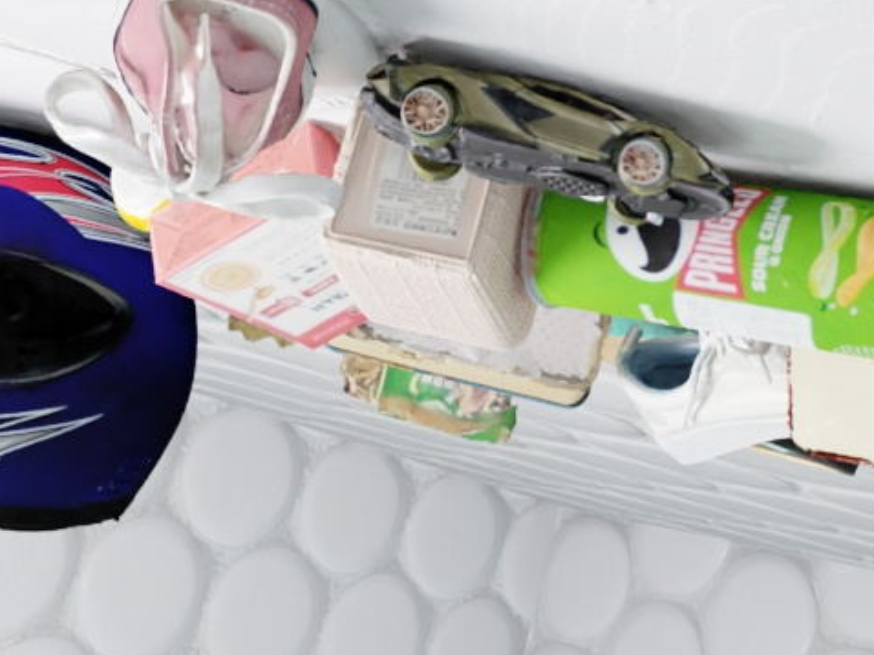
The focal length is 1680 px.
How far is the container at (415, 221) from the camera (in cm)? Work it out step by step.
Edges: (361, 108), (518, 346)
True span ≈ 13.1 cm
Span in pixels = √((518 - 361)² + (346 - 108)²) = 285 px
Distance = focal length · true span / span in pixels = 1680 · 13.1 / 285 = 77.2 cm
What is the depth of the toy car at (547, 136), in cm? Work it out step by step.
Edges: (362, 110), (732, 184)
True span ≈ 15.3 cm
Span in pixels = √((732 - 362)² + (184 - 110)²) = 377 px
Distance = focal length · true span / span in pixels = 1680 · 15.3 / 377 = 68.2 cm
